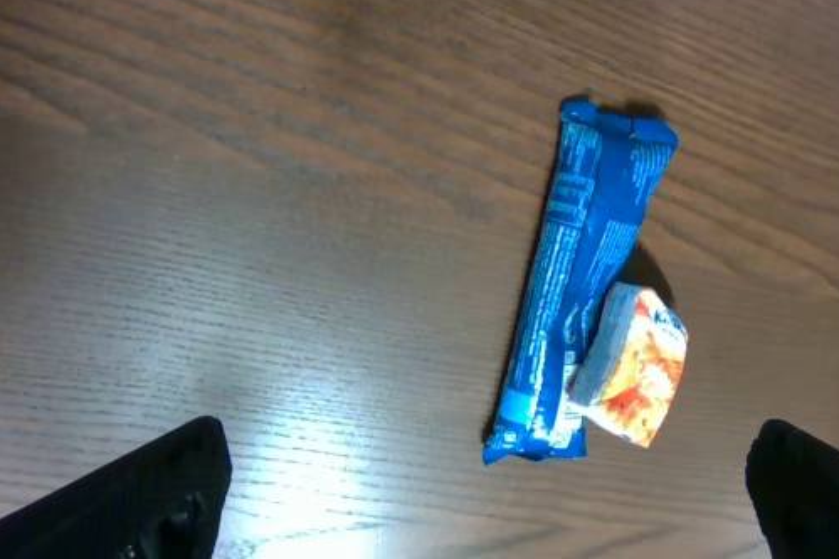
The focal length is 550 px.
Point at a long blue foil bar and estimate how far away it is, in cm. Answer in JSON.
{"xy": [617, 147], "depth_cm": 27.1}
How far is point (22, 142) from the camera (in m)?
0.22
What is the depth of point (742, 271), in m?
0.34
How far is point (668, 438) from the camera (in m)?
0.35
